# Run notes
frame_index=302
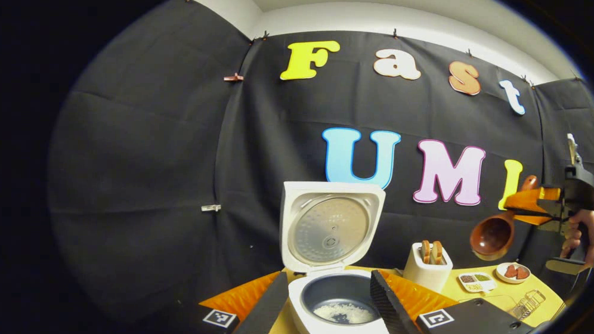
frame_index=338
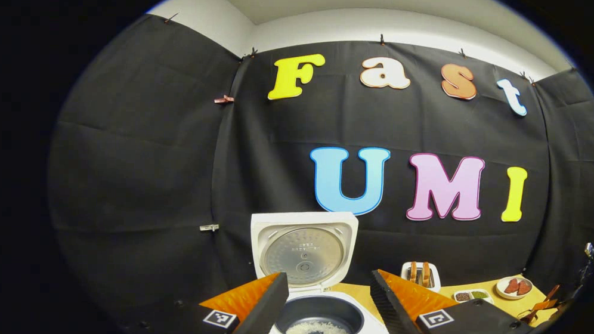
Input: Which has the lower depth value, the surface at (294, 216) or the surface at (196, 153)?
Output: It looks like the surface at (294, 216) is nearer.
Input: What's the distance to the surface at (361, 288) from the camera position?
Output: Looks like 606 millimeters.
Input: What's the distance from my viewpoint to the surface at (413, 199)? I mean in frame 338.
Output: The depth is 650 millimeters.
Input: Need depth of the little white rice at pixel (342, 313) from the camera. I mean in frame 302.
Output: Depth: 324 millimeters.
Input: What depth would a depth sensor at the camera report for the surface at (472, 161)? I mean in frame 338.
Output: Approximately 550 millimeters.
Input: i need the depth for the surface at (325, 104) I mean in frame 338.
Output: Close to 839 millimeters.
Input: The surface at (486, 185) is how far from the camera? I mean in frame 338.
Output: Approximately 509 millimeters.
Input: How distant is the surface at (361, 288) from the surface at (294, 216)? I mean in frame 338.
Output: That's roughly 569 millimeters.
